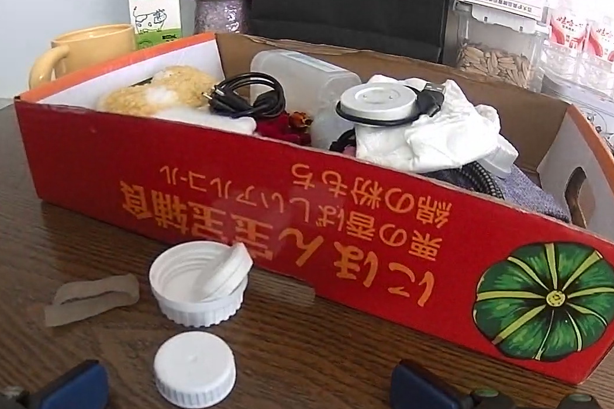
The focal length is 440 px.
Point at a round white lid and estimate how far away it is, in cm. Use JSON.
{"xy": [193, 368], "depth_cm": 14.9}
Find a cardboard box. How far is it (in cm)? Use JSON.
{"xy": [528, 289], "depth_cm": 13.4}
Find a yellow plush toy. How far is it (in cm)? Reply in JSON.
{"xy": [177, 86], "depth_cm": 26.2}
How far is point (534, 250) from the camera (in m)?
0.125
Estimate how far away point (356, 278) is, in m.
0.172
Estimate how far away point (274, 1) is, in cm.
50.0
